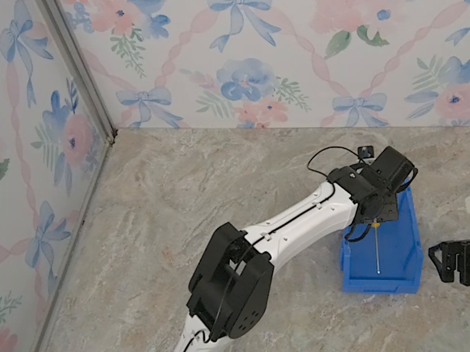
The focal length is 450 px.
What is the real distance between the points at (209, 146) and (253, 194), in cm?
20.4
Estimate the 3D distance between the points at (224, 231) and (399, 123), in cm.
79.8
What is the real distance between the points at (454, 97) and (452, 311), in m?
0.562
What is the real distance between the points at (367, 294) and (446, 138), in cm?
51.8
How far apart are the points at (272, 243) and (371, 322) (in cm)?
42.8
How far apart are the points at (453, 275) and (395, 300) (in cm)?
24.3
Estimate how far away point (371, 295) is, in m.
0.932
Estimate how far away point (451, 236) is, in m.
1.022
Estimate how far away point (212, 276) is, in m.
0.567
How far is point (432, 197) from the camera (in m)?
1.092
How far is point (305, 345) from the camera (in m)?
0.871
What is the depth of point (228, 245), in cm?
55.7
